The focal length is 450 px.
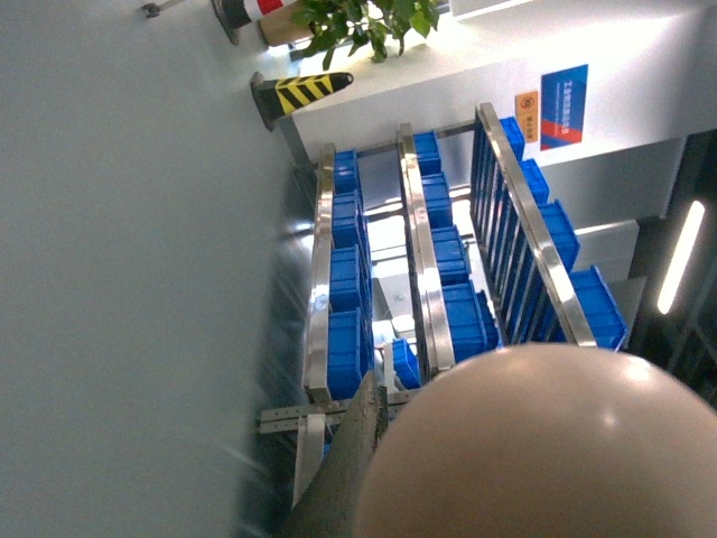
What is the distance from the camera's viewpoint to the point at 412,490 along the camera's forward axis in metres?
0.080

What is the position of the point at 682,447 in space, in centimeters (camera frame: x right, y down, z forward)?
(5.0, 2.7, 7.1)

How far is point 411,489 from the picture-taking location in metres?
0.080

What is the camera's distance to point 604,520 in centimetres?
7.0

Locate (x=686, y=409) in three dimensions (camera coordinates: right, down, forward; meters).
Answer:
(0.054, 0.022, 0.077)

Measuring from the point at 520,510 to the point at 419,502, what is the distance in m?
0.017

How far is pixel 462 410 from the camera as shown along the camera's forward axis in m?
0.085

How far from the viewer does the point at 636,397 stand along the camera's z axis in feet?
0.255

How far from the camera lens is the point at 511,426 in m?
0.080

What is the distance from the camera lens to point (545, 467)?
2.91 inches

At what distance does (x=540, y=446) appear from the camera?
7.6 centimetres

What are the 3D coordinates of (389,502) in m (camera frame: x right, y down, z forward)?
(0.003, 0.040, 0.080)

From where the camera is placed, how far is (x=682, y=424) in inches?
2.92
